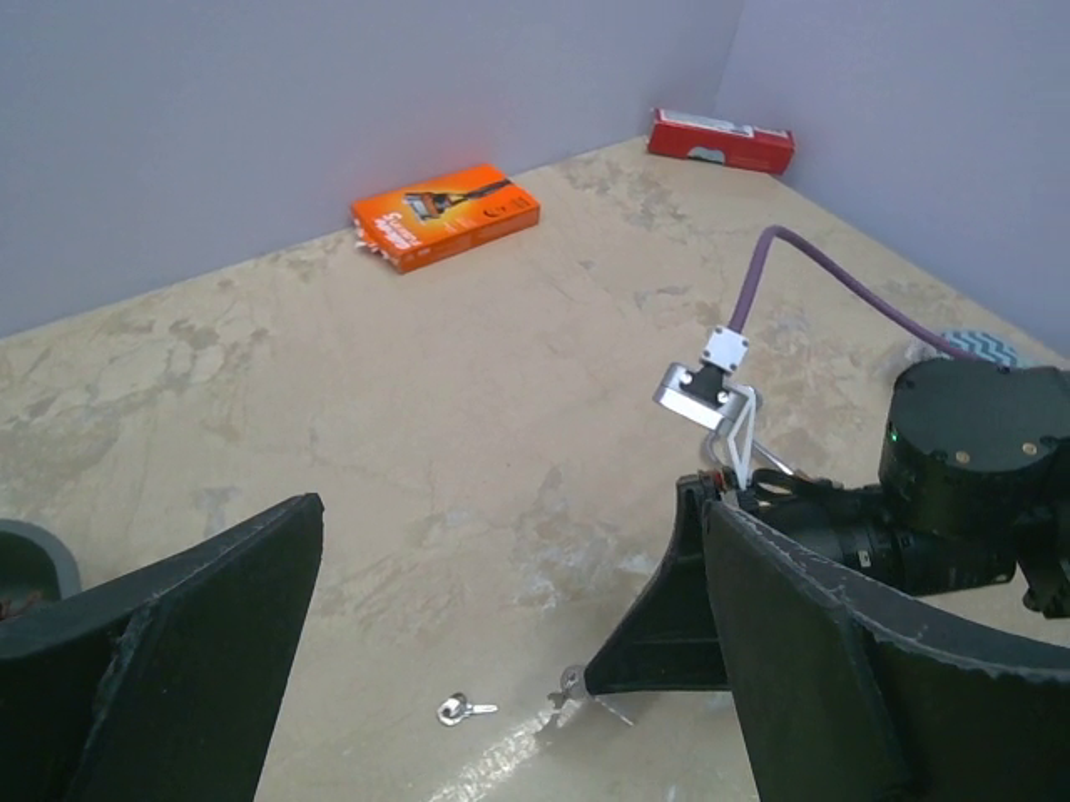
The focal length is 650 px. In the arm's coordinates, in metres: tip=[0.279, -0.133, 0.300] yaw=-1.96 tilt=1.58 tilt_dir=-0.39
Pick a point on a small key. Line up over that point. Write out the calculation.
Small key: at (455, 709)
Going straight down, the gripper lands at: (488, 797)
Offset right in the picture: about -0.021 m
Offset up in the picture: about 0.046 m
Picture right, in the arm's axes = (cos(yaw), sin(yaw)) = (cos(-1.96), sin(-1.96)) = (-0.379, -0.925)
Picture up, in the arm's axes = (-sin(yaw), cos(yaw)) = (0.925, -0.379)
Move = offset right * picture right + offset up * picture up = -0.021 * (-0.379, -0.925) + 0.046 * (0.925, -0.379) = (0.051, 0.002) m
New position = tip + move = (0.279, -0.133) + (0.051, 0.002) = (0.330, -0.131) m
Distance to move = sqrt(0.051^2 + 0.002^2) = 0.051 m
Lined up before the move (within 0.02 m)? 0.051 >= 0.02, so no
